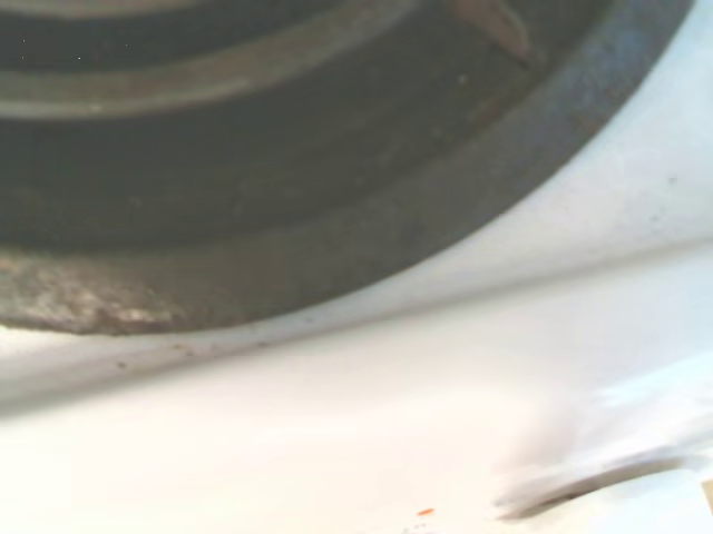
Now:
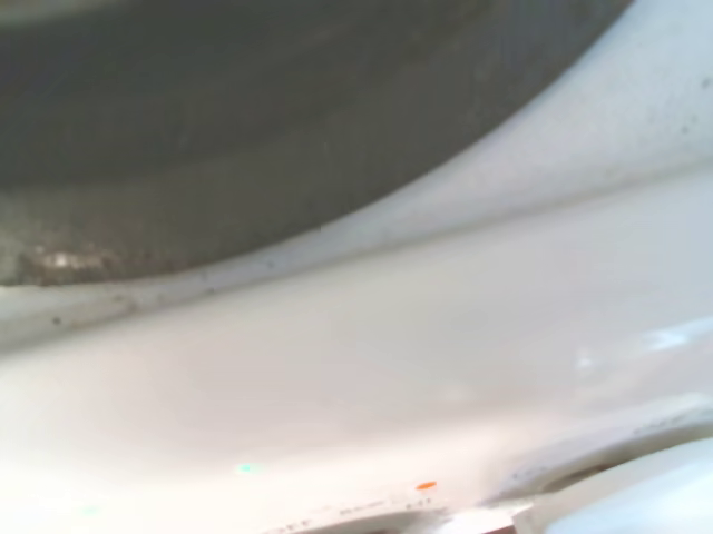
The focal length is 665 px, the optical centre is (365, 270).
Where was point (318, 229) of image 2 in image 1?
[353, 293]
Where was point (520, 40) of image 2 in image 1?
[525, 141]
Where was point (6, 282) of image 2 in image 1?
[80, 331]
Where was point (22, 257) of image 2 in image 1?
[101, 311]
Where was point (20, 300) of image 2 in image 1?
[93, 347]
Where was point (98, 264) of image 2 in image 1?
[167, 318]
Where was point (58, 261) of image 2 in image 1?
[132, 315]
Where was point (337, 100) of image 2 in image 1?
[372, 184]
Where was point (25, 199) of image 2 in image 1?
[105, 261]
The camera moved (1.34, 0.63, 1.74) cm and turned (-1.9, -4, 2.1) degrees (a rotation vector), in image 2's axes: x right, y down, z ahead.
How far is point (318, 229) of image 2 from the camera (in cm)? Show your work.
Match in image 1: (353, 293)
Lens distortion: small
Without the rotation = (353, 293) rotated by (1.9, 4, -2.1) degrees = (400, 271)
Shift in x = 400 − 318 = 82 px
Pixels from centre = 400 − 365 = 35 px
Depth = (focal length × move right − pixels from centre × move ahead) / shift = (665 × 1.34 − 35 × 1.74) / 82 = (891.1 − 60.9) / 82 = 830.2 / 82 = 10.1 cm
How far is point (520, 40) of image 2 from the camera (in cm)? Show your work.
Match in image 1: (525, 141)
Lens distortion: small
Without the rotation = (525, 141) rotated by (1.9, 4, -2.1) degrees = (571, 108)
Shift in y = 108 − 40 = 68 px
Pixels from centre = 108 − 270 = -162 px
Depth = (focal length × move down − pixels from centre × move ahead) / shift = (665 × 0.63 − (-162) × 1.74) / 68 = (418.95 − (-281.88)) / 68 = 700.83 / 68 = 10.3 cm
